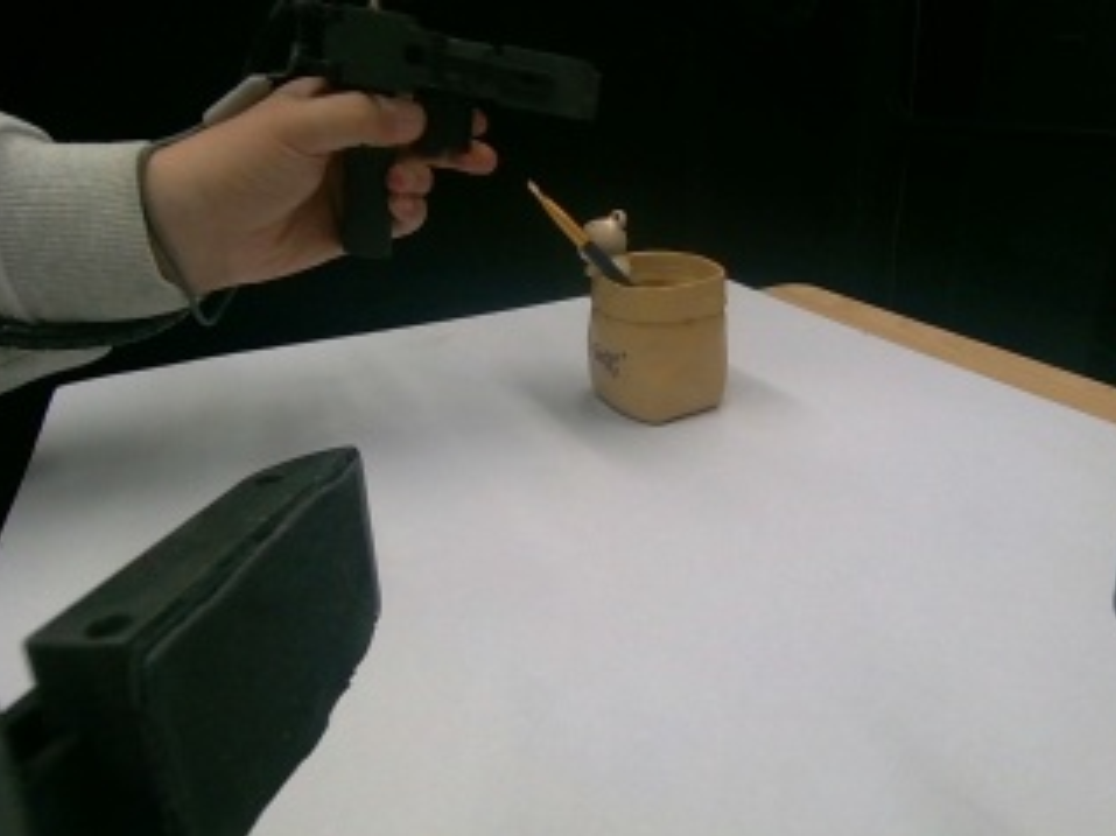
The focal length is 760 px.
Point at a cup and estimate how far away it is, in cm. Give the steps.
Pixel: (655, 323)
Endpoints: (589, 337), (725, 337)
Apparent size = 725 − 589 = 136 px
Actual size ≈ 7.5 cm
Depth = focal length × actual size ÷ apparent size = 760 × 7.5 ÷ 136 = 41.9 cm
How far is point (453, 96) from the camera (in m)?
0.348
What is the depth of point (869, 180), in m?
1.452
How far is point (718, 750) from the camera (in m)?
0.218
